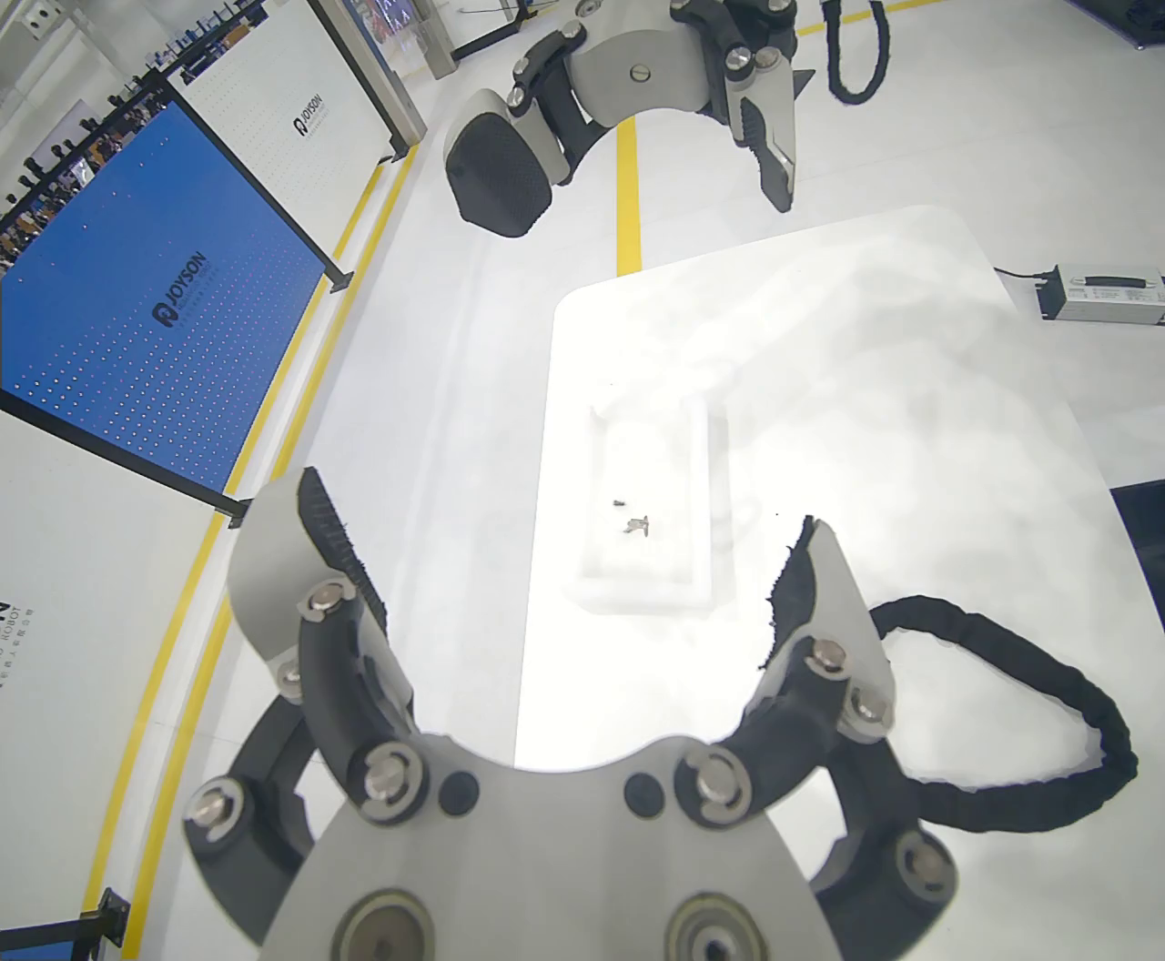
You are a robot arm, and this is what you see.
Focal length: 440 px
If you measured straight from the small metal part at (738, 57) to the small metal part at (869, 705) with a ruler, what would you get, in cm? 20.7 cm.
